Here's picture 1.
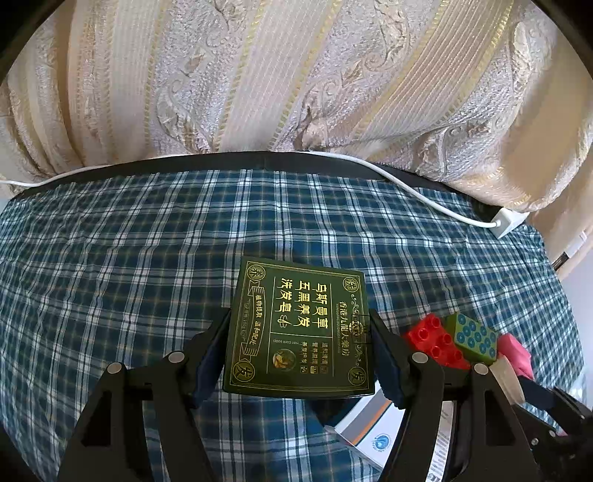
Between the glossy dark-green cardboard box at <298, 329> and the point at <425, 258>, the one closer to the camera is the glossy dark-green cardboard box at <298, 329>.
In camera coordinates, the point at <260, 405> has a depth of 10.9 centimetres.
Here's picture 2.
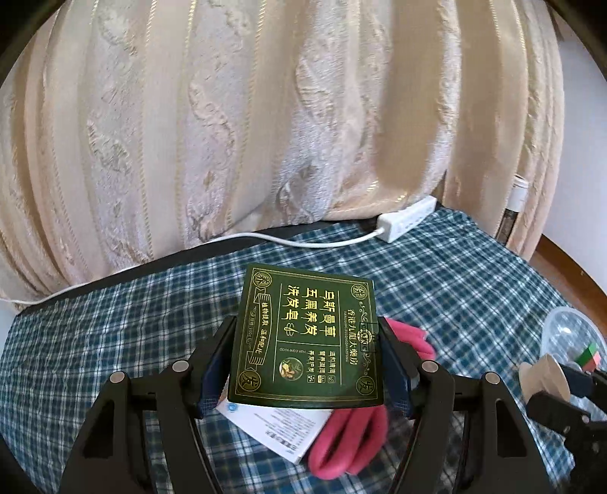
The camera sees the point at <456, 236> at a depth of 39.5 centimetres.
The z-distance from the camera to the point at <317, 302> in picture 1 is 10.3 centimetres.
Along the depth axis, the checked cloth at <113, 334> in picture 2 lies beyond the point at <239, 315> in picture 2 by 14.0 centimetres.
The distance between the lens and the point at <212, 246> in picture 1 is 17.2 centimetres.
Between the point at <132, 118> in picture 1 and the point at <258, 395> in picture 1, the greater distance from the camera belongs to the point at <132, 118> in picture 1.
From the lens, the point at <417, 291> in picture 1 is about 17.4 centimetres away.
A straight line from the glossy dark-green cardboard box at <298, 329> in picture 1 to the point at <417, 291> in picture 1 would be 13.0 centimetres long.
